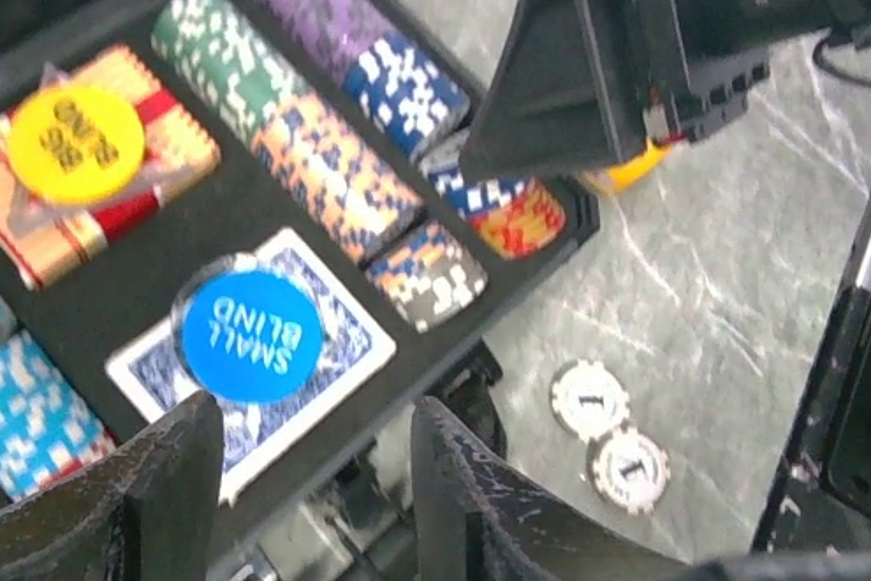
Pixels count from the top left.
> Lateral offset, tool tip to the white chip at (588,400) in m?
0.121 right
